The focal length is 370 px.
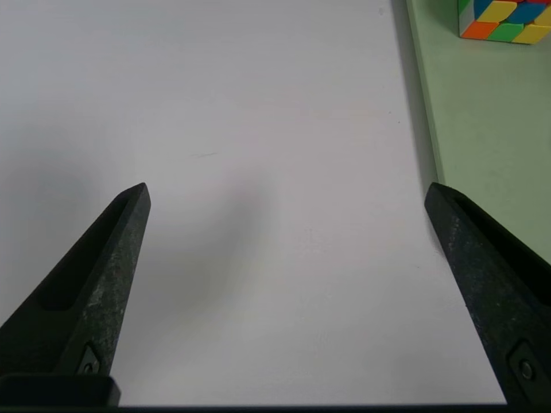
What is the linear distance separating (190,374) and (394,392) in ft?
0.39

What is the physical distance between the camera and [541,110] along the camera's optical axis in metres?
0.27

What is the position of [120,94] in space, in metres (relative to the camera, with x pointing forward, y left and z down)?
(0.245, 0.106, -0.076)

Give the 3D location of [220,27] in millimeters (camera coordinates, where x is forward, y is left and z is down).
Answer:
(262, 40, -128)

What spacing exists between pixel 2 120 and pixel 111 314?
0.22 metres

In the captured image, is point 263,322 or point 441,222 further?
point 263,322

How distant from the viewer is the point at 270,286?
0.23 meters

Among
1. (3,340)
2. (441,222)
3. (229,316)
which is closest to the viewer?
(3,340)

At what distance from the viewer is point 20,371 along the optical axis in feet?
0.19

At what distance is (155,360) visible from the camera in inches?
8.36

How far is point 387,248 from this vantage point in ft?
0.78

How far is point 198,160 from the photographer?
0.24 meters

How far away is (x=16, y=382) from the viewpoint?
0.183ft

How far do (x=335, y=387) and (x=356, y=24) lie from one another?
245mm

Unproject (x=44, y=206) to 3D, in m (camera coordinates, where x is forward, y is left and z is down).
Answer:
(0.226, 0.147, 0.000)

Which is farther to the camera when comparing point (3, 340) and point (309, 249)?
point (309, 249)

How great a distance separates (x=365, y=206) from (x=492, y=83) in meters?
0.13

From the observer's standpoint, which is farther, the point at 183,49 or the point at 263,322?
the point at 183,49

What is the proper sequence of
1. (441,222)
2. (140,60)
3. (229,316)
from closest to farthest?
(441,222), (229,316), (140,60)

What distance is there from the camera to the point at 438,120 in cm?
25.8

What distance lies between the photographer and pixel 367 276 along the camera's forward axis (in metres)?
0.23

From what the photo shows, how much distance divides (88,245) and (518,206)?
26.1cm

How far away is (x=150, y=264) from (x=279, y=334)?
0.292 feet
